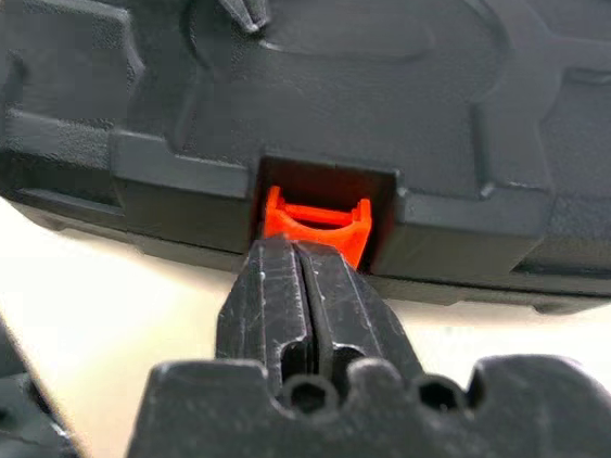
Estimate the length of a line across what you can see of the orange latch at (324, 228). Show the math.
True size ≈ 2.4 cm
Endpoints: (264, 220), (369, 234)
Apparent size = √((369 − 264)² + (234 − 220)²) = 106 px
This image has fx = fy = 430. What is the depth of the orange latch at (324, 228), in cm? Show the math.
Distance = focal length × true size ÷ apparent size = 430 × 2.4 ÷ 106 = 9.7 cm
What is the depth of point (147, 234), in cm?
12.7
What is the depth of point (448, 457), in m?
0.043
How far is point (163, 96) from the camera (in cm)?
11.2
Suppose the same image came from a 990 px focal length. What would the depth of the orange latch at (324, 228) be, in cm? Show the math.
Distance = focal length × true size ÷ apparent size = 990 × 2.4 ÷ 106 = 22.4 cm
